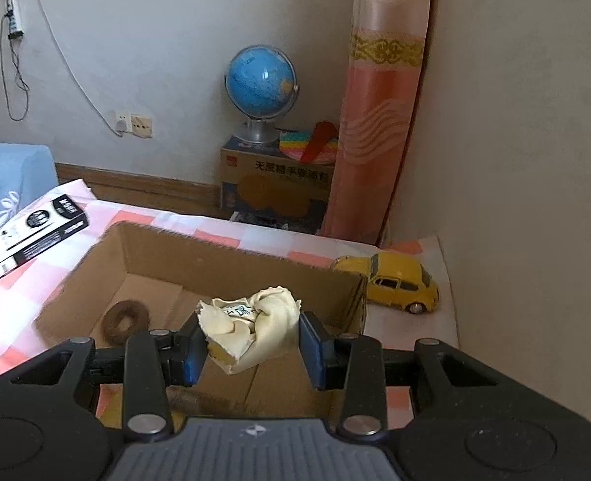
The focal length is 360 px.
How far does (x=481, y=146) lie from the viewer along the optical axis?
360 mm

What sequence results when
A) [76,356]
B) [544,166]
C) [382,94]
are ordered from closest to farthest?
[76,356], [544,166], [382,94]

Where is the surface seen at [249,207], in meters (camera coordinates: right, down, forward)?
(-0.137, -0.100, 1.093)

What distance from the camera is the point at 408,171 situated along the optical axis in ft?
2.337

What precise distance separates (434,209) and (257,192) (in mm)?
634

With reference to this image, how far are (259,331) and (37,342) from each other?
27.4 cm

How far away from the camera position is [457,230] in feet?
1.330

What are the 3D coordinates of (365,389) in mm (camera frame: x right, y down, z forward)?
(15, 31, 71)

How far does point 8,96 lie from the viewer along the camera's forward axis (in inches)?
46.77

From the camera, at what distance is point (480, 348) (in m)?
0.285

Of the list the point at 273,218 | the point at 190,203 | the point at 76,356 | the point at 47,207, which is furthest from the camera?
the point at 190,203

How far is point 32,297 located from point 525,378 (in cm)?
44.9

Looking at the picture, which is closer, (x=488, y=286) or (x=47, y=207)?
(x=488, y=286)

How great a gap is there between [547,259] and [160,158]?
1346 mm

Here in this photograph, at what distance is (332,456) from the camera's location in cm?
5.0

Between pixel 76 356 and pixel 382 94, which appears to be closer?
pixel 76 356

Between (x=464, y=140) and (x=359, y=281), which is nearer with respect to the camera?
(x=359, y=281)

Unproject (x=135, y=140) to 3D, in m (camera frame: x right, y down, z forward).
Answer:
(-0.613, -0.390, 1.283)

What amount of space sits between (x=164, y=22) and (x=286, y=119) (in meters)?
0.530

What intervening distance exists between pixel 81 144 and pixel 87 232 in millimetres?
1199

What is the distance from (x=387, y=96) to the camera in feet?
2.230

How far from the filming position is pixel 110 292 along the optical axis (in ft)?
1.009

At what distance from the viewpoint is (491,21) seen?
326mm
